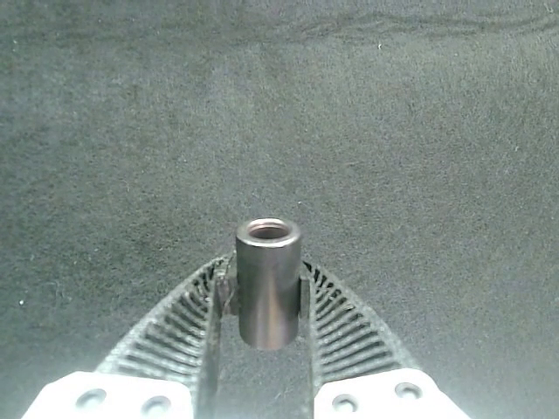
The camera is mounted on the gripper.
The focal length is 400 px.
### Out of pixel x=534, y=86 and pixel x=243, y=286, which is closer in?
The nearer to the camera, of pixel x=534, y=86 and pixel x=243, y=286, is pixel x=243, y=286.

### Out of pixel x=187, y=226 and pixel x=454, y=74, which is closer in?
The nearer to the camera, of pixel x=187, y=226 and pixel x=454, y=74, is pixel x=187, y=226.

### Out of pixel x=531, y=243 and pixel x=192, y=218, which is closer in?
The nearer to the camera, of pixel x=531, y=243 and pixel x=192, y=218, is pixel x=192, y=218.

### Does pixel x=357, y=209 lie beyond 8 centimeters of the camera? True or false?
true

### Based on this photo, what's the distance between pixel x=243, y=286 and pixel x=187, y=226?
The segment joining pixel x=243, y=286 and pixel x=187, y=226 has a length of 7.8 centimeters.

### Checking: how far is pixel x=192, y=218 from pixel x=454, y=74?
The segment joining pixel x=192, y=218 and pixel x=454, y=74 has a length of 18.2 centimeters.

